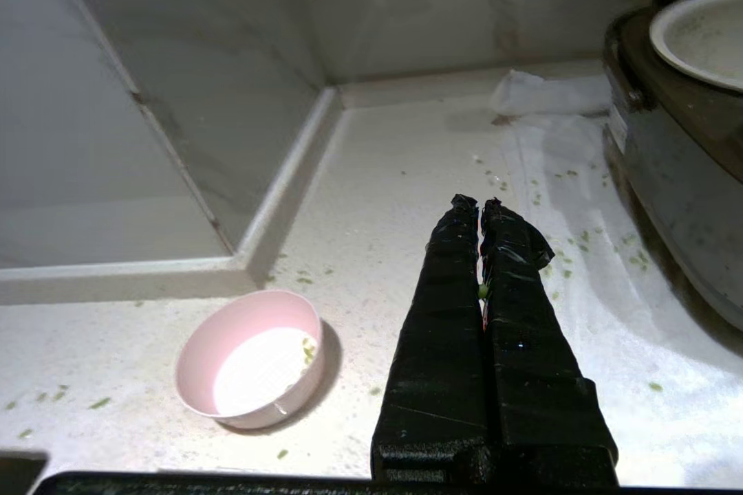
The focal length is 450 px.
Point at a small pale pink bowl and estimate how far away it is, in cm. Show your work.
Location: (267, 310)
Opposite edges: (179, 359), (323, 359)
Size in the image = 323 − 179 = 144 px
Physical size ≈ 12.1 cm
Depth = focal length × physical size ÷ size in the image = 450 × 12.1 ÷ 144 = 37.8 cm
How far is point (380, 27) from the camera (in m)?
0.688
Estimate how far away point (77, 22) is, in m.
0.302
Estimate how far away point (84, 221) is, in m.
0.430
